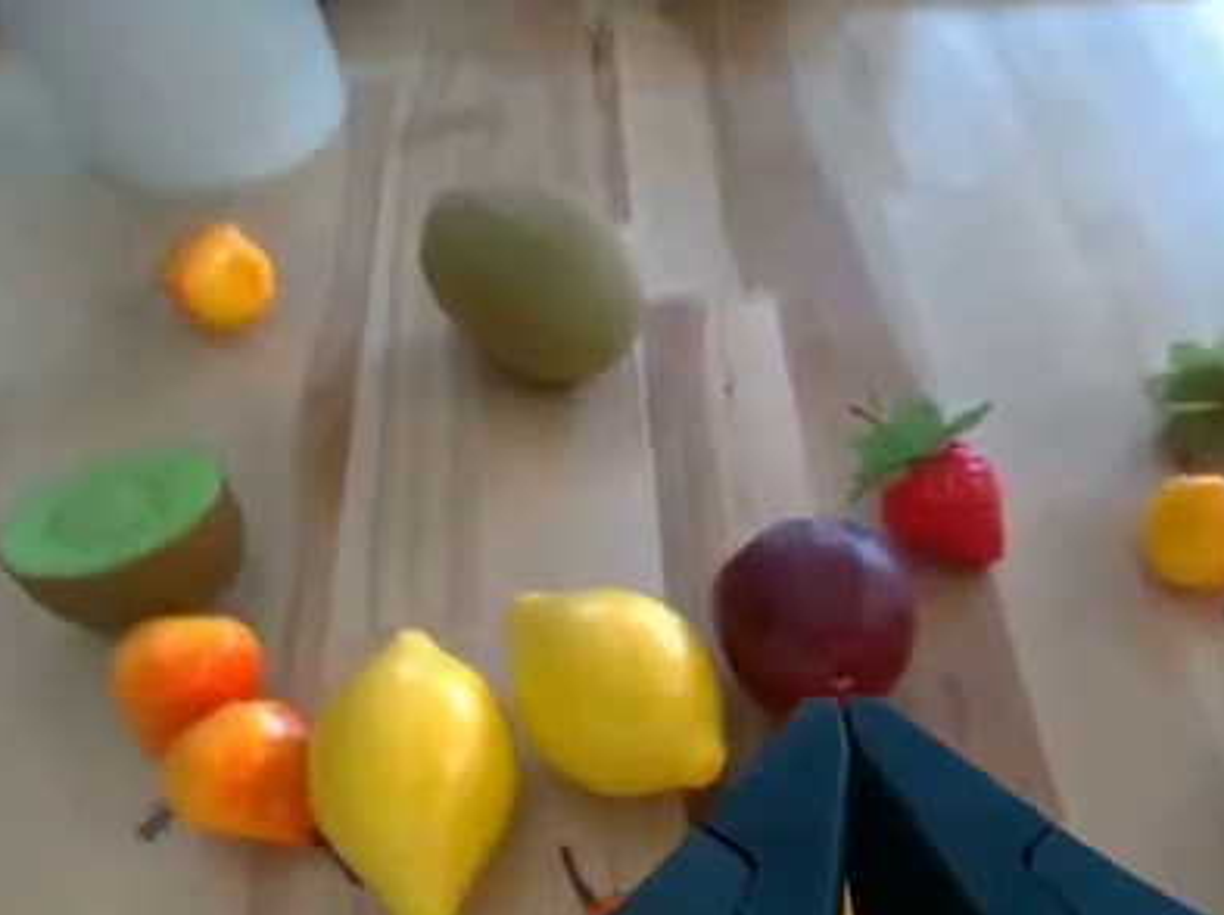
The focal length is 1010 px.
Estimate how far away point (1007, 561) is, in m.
0.275
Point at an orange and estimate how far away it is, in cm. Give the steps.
Pixel: (222, 266)
Opposite edges: (186, 314), (257, 243)
Size in pixels = sqrt((257 - 186)^2 + (314 - 243)^2) = 100 px
Physical size: about 3.0 cm
Distance from the camera = focal length * physical size / size in pixels = 1010 * 3.0 / 100 = 30.3 cm
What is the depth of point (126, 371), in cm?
30.9
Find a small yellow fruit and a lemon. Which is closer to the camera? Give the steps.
Small yellow fruit: at (1206, 527), depth: about 25.5 cm
Lemon: at (608, 658), depth: about 21.5 cm
Comparison: 21.5 < 25.5
Answer: lemon
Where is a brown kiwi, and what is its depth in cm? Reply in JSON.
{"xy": [126, 539], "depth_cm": 23.2}
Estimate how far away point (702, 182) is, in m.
0.364
